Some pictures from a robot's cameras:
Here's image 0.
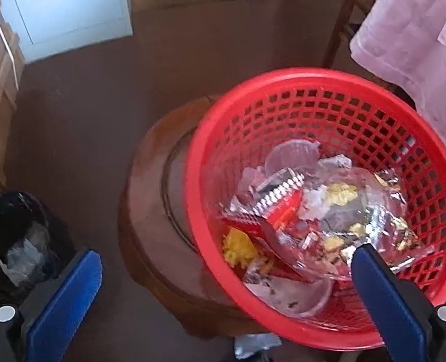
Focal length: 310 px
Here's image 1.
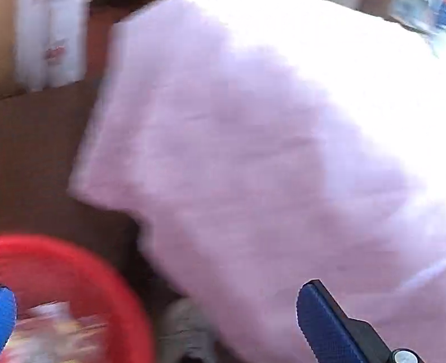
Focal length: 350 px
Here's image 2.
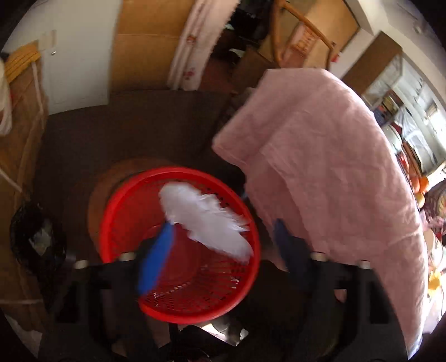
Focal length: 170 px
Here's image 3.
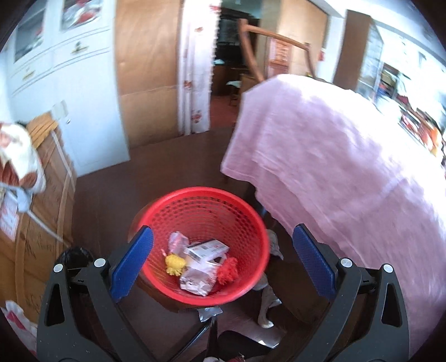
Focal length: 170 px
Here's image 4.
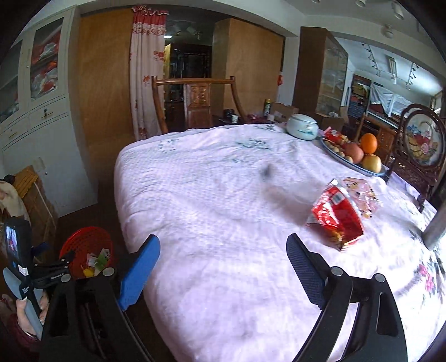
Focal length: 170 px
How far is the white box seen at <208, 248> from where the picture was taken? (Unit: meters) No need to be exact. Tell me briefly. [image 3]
About 0.34 meters from the camera.
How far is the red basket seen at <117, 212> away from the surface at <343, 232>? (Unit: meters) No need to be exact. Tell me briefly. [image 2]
About 0.30 meters, straight-line.
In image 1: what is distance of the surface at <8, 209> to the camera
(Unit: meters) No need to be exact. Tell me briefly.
About 0.90 meters.
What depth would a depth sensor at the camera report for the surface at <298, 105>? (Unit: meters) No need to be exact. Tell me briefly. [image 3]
About 0.24 meters from the camera.
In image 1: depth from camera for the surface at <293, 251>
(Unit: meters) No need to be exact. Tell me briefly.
About 0.22 meters from the camera.
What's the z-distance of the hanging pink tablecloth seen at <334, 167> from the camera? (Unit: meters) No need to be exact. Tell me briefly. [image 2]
0.19 meters from the camera.
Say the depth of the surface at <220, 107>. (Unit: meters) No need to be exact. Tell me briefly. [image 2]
It's 1.44 meters away.
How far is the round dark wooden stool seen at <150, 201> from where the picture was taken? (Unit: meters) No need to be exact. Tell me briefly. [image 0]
Estimated at 0.37 meters.
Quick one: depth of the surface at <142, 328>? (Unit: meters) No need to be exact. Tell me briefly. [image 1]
It's about 0.25 meters away.
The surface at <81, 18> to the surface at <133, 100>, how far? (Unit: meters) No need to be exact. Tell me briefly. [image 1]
Roughly 1.46 meters.
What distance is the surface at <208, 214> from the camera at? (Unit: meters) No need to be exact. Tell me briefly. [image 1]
0.27 meters from the camera.
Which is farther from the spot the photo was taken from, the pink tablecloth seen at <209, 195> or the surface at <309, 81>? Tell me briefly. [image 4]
It would be the surface at <309, 81>.
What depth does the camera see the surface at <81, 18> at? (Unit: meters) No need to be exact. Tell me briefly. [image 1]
Looks like 1.44 meters.
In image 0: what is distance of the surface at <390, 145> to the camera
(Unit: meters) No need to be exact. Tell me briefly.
Around 0.25 meters.
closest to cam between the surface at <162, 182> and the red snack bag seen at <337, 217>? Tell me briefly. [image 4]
That's the red snack bag seen at <337, 217>.
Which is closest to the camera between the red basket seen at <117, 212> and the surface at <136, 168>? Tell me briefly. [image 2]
Pretty sure it's the red basket seen at <117, 212>.
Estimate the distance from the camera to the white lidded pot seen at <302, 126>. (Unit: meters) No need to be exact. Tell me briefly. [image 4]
Its depth is about 0.58 meters.
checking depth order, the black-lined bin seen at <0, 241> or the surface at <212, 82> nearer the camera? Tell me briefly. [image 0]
Pretty sure it's the black-lined bin seen at <0, 241>.
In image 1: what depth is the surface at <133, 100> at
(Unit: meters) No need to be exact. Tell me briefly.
It's about 0.30 meters away.
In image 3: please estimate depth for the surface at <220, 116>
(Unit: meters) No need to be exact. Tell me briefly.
Close to 2.19 meters.
